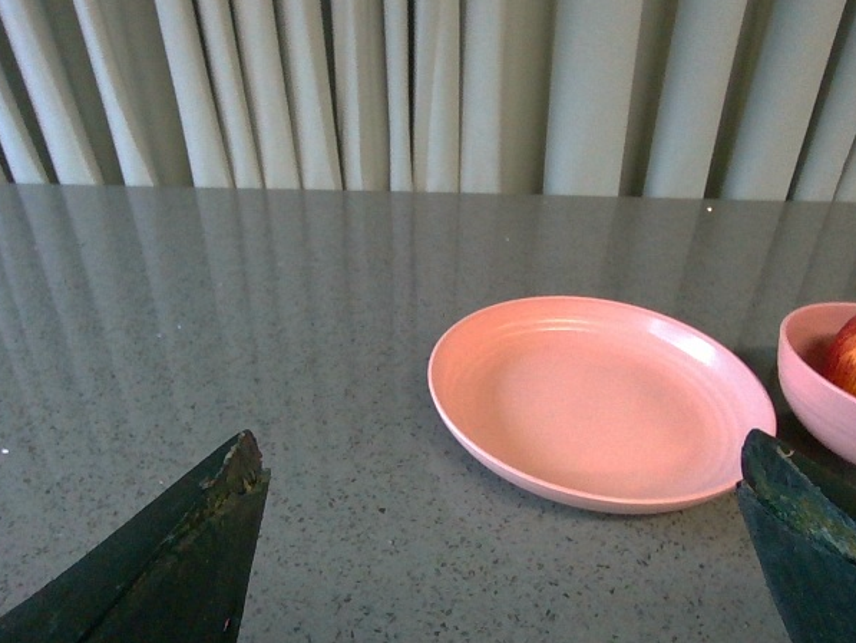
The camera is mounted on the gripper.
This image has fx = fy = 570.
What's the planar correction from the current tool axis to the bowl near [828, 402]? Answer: 18.7 cm to the right, 11.0 cm down.
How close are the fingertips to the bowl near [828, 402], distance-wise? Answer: 26.2 cm.
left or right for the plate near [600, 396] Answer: Right.
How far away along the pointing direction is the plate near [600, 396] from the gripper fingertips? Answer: 20.8 cm.
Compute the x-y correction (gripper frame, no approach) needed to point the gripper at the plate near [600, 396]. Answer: 9.2 cm to the right, 15.2 cm down.
